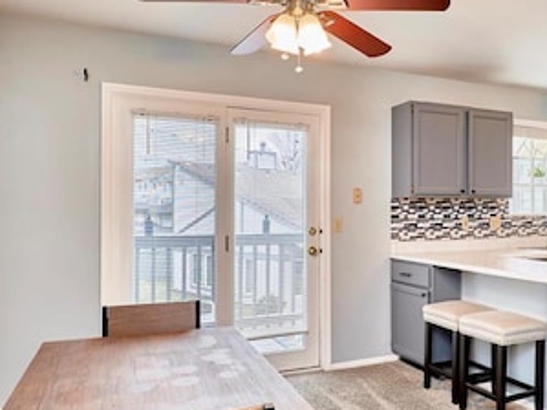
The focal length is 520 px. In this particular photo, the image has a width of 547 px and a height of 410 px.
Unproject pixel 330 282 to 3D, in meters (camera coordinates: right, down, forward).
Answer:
(0.46, 0.61, 4.08)

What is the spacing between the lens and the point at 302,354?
405 cm

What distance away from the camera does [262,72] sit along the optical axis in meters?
3.96

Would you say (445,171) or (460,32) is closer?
(460,32)

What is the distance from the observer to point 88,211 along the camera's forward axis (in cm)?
358

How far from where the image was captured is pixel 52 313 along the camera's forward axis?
3.51 meters

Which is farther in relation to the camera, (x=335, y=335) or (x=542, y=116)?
(x=542, y=116)

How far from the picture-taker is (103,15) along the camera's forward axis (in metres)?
3.39

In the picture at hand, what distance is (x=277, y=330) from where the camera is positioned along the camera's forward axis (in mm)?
3967

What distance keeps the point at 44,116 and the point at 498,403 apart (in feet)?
10.5

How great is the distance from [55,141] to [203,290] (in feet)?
4.35

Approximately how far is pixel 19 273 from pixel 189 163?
3.95ft

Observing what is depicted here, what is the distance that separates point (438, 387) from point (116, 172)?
8.58 feet

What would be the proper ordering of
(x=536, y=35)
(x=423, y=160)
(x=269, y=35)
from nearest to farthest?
(x=269, y=35) → (x=536, y=35) → (x=423, y=160)

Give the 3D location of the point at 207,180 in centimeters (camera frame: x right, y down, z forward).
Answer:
(-43, -17, 380)

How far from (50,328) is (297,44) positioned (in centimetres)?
238

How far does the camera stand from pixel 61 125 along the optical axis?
3.54m

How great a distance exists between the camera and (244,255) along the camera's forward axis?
3.89 metres

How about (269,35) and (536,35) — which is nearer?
(269,35)

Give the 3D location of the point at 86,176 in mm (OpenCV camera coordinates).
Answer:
(-1140, -178, 3583)

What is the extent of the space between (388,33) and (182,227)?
1.92m

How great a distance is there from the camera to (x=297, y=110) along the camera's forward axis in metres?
4.01

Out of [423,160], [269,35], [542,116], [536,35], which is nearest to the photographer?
[269,35]
